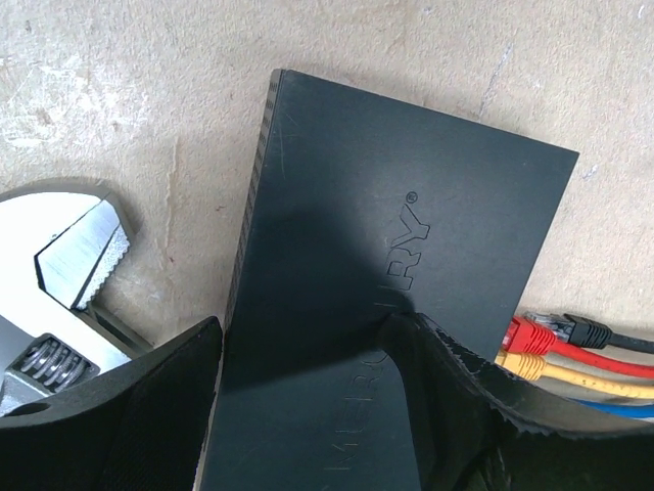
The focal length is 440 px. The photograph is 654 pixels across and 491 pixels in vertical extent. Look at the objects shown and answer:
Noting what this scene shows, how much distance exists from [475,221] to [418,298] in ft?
0.102

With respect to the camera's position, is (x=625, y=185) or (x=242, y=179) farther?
(x=625, y=185)

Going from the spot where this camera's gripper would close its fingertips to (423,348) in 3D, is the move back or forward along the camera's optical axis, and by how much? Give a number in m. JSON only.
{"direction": "back", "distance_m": 0.031}

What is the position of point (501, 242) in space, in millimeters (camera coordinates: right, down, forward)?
(58, -1, 145)

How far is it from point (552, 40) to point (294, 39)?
0.091 m

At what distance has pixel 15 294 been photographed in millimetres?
128

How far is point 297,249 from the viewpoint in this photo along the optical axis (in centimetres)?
13.1

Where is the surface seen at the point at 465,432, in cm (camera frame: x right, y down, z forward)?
(2.7, 3.6, 8.3)

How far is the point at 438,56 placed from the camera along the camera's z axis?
14.5cm

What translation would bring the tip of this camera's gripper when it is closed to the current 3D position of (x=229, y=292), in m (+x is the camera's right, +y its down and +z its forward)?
(-0.030, -0.009, 0.006)

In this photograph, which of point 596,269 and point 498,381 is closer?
point 498,381

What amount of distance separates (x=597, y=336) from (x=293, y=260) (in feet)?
0.496

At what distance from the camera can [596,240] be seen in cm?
18.6

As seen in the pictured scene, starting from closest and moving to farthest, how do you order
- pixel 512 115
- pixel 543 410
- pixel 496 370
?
pixel 543 410, pixel 496 370, pixel 512 115

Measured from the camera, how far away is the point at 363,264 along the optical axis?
0.450 ft

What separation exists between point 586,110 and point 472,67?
52 mm

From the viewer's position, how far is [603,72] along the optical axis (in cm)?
15.9

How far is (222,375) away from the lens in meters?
0.141

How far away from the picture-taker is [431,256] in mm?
141

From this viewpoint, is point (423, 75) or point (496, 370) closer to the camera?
point (496, 370)

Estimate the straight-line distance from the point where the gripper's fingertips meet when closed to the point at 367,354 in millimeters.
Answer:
21

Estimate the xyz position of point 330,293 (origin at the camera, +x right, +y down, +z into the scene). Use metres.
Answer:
(0.001, 0.015, 0.138)

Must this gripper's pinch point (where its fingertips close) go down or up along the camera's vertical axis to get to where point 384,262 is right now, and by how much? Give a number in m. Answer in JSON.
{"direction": "up", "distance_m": 0.020}

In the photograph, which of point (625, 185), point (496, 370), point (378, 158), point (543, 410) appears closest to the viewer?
point (543, 410)

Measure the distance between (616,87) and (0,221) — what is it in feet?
0.690

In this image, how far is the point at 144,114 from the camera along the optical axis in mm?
132

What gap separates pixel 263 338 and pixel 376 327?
0.123 feet
